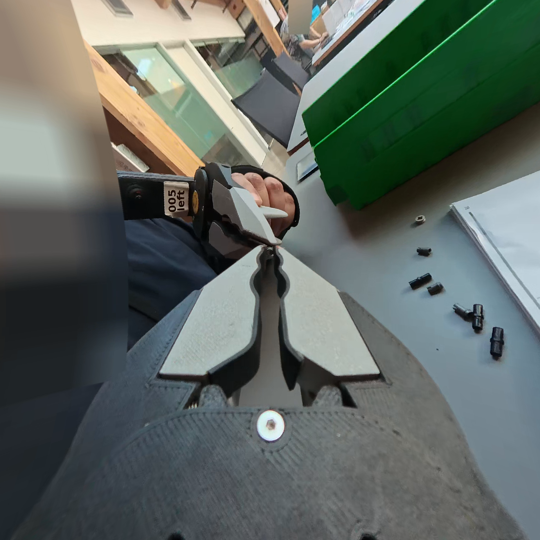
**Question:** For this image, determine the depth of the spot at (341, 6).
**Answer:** The spot at (341, 6) sits about 262.1 centimeters away.

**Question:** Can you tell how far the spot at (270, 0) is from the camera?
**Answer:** Maybe 408.1 centimeters.

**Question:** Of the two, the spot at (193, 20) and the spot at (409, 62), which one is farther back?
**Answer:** The spot at (193, 20), I'd say.

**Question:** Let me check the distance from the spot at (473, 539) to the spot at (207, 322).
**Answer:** About 7.5 centimeters apart.

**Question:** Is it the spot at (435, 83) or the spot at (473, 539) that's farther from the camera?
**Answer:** My answer is the spot at (435, 83).

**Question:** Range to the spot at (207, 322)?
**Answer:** Close to 8.0 centimeters.

